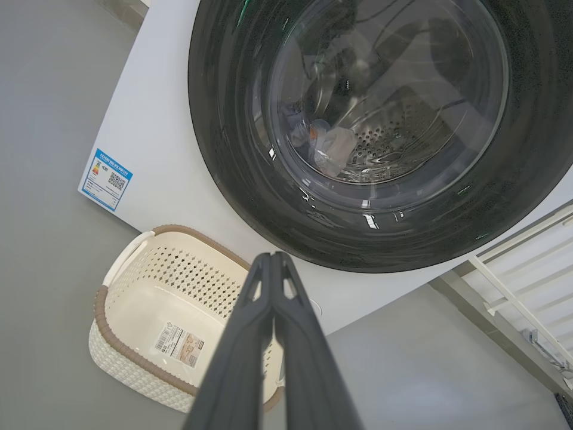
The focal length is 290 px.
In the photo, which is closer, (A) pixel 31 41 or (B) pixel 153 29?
(B) pixel 153 29

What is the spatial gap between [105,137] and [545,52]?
0.537 m

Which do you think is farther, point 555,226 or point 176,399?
point 555,226

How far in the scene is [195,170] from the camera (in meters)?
0.422

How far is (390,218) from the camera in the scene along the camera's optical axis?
0.421 meters

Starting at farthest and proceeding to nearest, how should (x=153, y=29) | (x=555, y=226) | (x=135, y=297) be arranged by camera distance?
(x=555, y=226), (x=135, y=297), (x=153, y=29)

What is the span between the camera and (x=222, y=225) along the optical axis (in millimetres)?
478

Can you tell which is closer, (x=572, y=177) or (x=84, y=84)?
(x=572, y=177)

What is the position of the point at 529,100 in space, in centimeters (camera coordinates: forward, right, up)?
(30.8, 26.3, 12.4)

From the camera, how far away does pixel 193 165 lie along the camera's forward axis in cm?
41.7

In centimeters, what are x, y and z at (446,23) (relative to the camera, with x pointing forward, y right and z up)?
(29.9, 16.9, 20.2)

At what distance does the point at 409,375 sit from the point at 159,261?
2.482 feet

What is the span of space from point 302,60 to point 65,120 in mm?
498

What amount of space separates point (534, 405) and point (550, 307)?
1.494 ft

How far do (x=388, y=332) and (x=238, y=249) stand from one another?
2.005 ft

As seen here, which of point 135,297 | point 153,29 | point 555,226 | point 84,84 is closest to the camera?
point 153,29

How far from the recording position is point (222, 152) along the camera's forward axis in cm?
36.8

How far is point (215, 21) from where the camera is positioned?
11.24 inches

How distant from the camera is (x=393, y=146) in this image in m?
0.405

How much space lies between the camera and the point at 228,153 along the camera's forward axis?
0.369 m

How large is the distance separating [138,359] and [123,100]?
31.7cm

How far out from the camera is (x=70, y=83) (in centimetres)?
60.3

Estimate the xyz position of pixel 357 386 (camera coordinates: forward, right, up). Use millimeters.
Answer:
(674, 161, -392)
